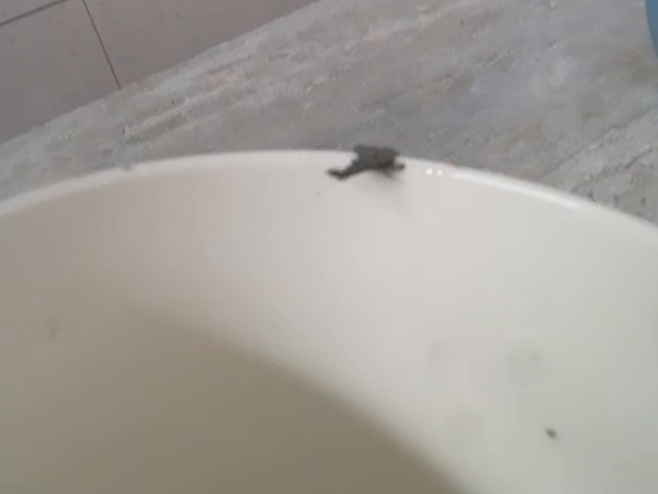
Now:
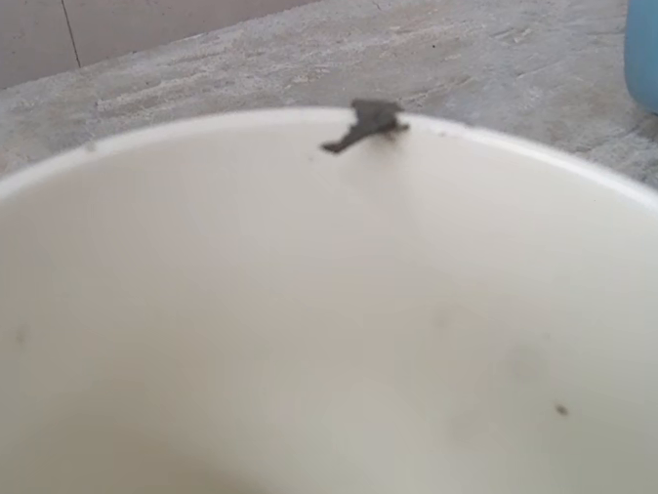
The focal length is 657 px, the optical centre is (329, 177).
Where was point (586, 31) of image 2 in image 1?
out of view
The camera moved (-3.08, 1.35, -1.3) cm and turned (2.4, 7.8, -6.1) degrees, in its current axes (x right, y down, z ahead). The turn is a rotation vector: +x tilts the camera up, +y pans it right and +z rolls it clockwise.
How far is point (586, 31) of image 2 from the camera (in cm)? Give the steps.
In image 1: out of view, so can't triangulate
Depth ≈ 38.6 cm
